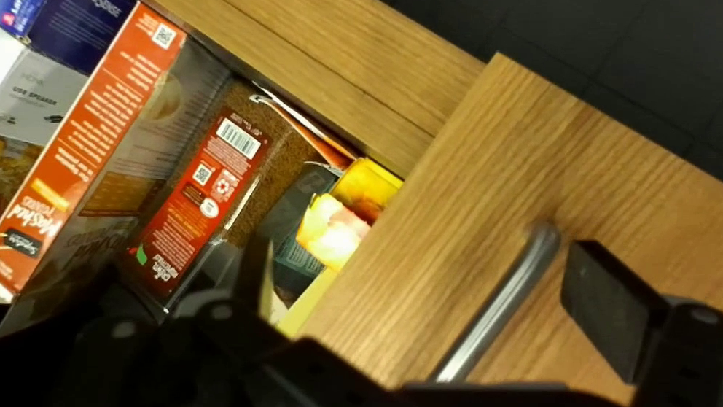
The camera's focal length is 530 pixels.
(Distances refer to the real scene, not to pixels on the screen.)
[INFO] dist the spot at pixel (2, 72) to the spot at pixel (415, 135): 27.3 cm
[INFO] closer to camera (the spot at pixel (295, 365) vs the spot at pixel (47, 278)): the spot at pixel (295, 365)
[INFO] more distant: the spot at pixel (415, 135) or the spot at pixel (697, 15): the spot at pixel (697, 15)
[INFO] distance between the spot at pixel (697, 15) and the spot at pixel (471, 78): 37.6 cm
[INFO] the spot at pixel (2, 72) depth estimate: 32.2 cm
